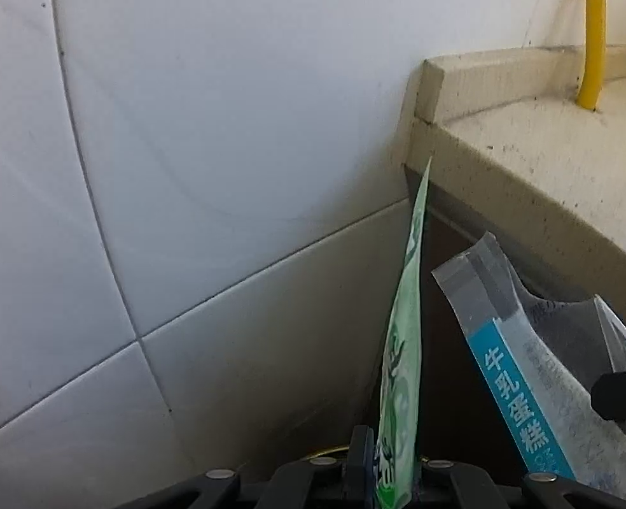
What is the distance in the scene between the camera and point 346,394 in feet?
1.660

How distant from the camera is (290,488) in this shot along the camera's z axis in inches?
3.39

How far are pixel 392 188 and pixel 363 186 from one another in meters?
0.033

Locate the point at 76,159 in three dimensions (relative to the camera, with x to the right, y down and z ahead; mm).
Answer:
(-96, -41, 172)

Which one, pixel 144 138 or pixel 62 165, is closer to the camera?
pixel 62 165

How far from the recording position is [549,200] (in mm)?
243

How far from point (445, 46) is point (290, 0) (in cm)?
12.7

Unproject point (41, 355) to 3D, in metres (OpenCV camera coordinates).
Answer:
(-0.139, 0.045, 0.208)

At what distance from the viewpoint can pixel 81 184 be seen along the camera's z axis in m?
0.181

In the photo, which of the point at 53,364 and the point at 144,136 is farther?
the point at 53,364

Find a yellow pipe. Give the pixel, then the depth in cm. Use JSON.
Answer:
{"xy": [602, 1], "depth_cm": 30.7}

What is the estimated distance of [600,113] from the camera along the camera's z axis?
360 mm

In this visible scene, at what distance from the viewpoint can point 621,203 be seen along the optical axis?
249mm

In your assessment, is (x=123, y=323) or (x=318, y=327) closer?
(x=123, y=323)

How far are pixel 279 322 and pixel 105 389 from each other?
0.442ft

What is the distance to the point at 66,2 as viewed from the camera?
13.2 centimetres

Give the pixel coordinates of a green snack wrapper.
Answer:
(403, 358)

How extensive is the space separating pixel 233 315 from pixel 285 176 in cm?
9.8

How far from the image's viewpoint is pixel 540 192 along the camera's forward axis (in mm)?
247
